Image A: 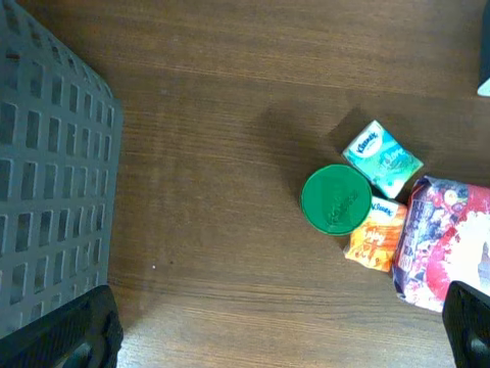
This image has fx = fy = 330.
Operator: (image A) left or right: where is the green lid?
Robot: Right
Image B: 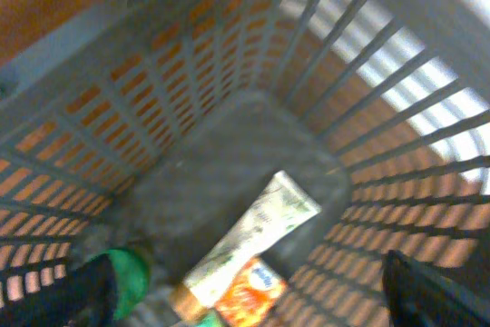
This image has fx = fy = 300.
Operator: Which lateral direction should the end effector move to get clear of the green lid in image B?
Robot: Right
